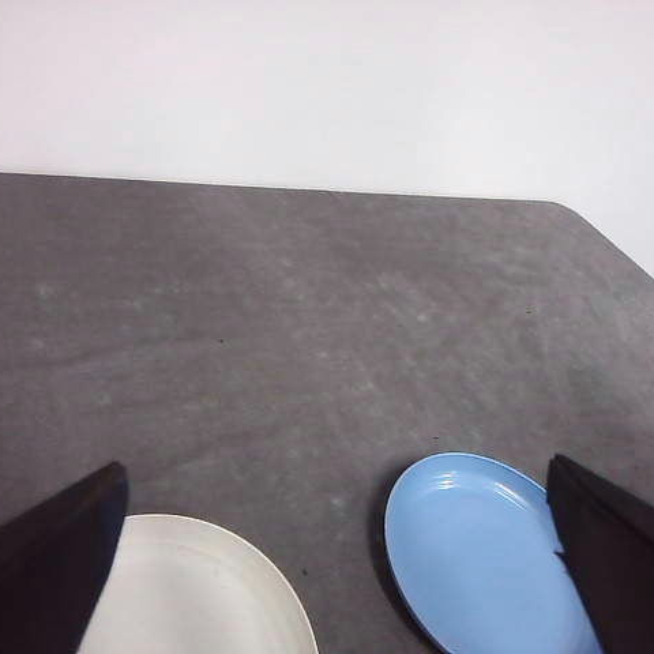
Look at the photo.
Q: how to center the jaws on the white plate at column 200, row 600? left or right, up or down, how much
Answer in mm.
A: 95 left; 248 down
Q: Project the fingertip-to-white plate at column 200, row 600 vector onto the approach axis: how long is it in mm? Leave out the unit.
A: 223
